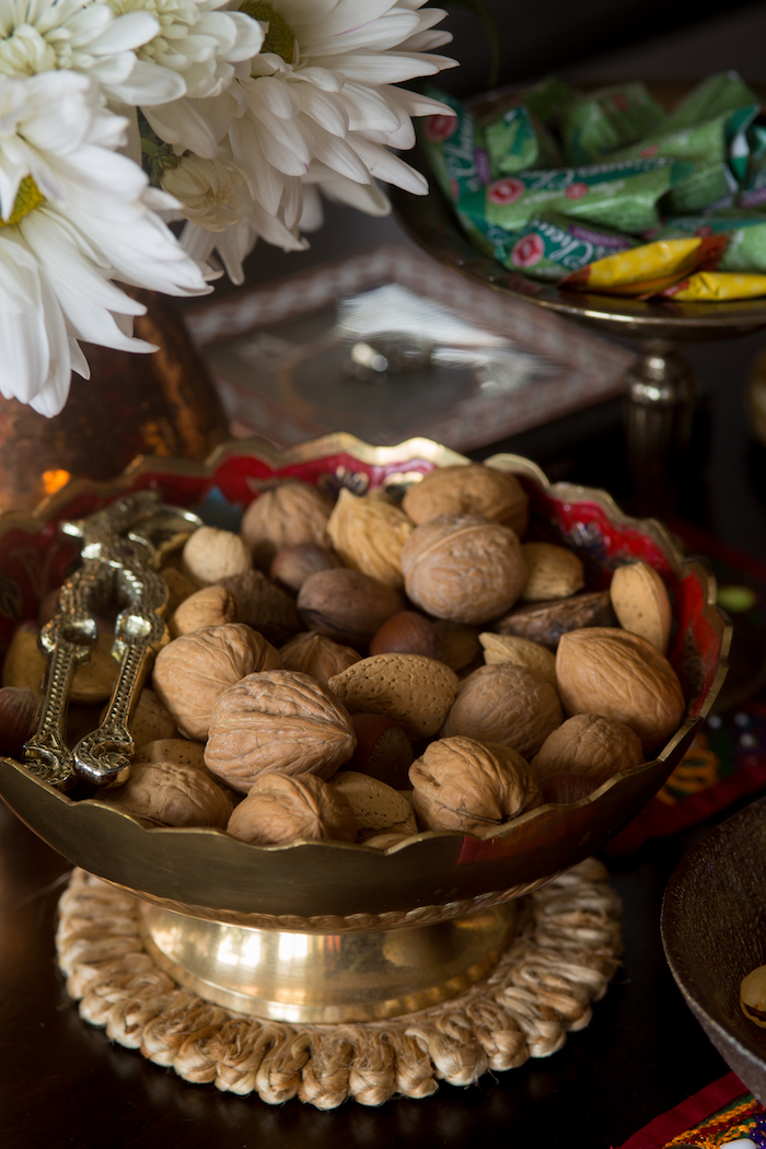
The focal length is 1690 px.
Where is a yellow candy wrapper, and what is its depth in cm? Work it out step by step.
Pixel: (648, 267)
Endpoints: (559, 286), (724, 246)
Apparent size = sqrt((724 - 559)**2 + (286 - 246)**2) = 170 px
Real size ~ 5.9 cm
Distance = focal length * real size / apparent size = 1690 * 5.9 / 170 = 58.7 cm
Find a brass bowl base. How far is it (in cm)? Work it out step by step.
Pixel: (325, 964)
Endpoints: (146, 950), (494, 964)
Apparent size = sqrt((494 - 146)**2 + (964 - 950)**2) = 348 px
Real size ~ 10.3 cm
Distance = focal length * real size / apparent size = 1690 * 10.3 / 348 = 50.0 cm
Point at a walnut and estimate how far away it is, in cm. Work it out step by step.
Pixel: (277, 729)
Endpoints: (208, 738), (350, 720)
Apparent size = sqrt((350 - 208)**2 + (738 - 720)**2) = 143 px
Real size ~ 4.0 cm
Distance = focal length * real size / apparent size = 1690 * 4.0 / 143 = 47.3 cm
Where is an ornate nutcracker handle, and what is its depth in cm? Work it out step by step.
Pixel: (135, 636)
Endpoints: (66, 785), (143, 490)
Apparent size = sqrt((143 - 66)**2 + (785 - 490)**2) = 305 px
Real size ~ 9.4 cm
Distance = focal length * real size / apparent size = 1690 * 9.4 / 305 = 52.1 cm
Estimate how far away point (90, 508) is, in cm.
58.1
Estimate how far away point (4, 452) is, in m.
0.601
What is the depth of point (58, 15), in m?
0.426
